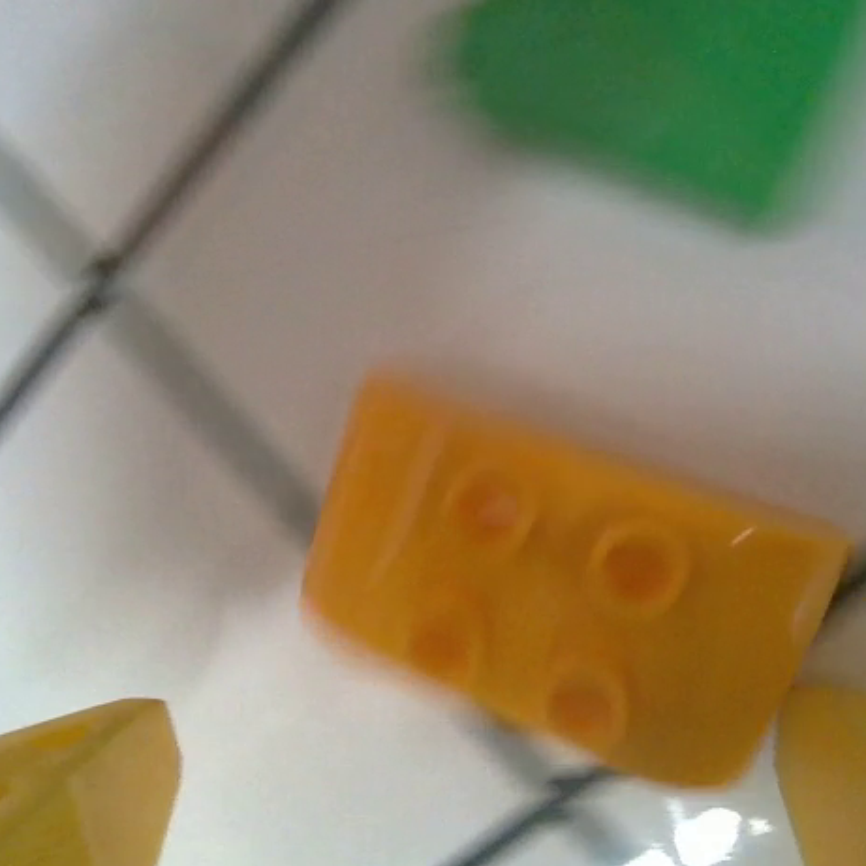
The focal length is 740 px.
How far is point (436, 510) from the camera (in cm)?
8.9
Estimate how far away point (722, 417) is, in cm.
9.1
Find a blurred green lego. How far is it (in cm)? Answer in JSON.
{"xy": [664, 87], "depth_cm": 8.0}
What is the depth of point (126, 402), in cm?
11.2
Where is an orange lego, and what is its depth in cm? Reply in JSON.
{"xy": [572, 573], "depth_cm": 8.5}
